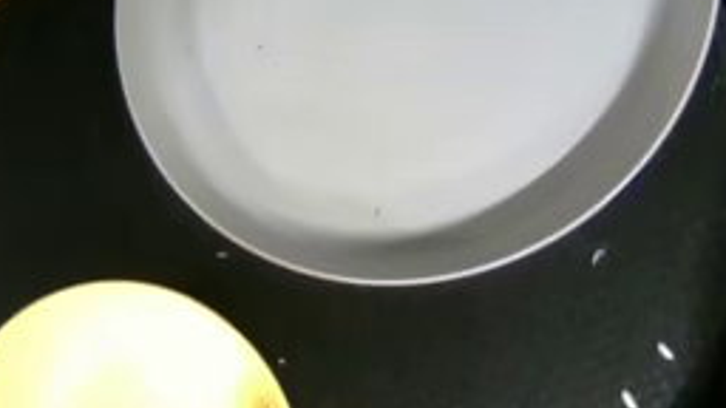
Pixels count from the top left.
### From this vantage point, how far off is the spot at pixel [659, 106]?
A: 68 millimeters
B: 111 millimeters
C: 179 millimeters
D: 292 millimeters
D

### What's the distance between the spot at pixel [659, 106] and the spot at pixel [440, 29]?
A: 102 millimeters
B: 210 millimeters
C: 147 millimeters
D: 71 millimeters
D

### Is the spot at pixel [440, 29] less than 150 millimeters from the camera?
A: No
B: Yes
A

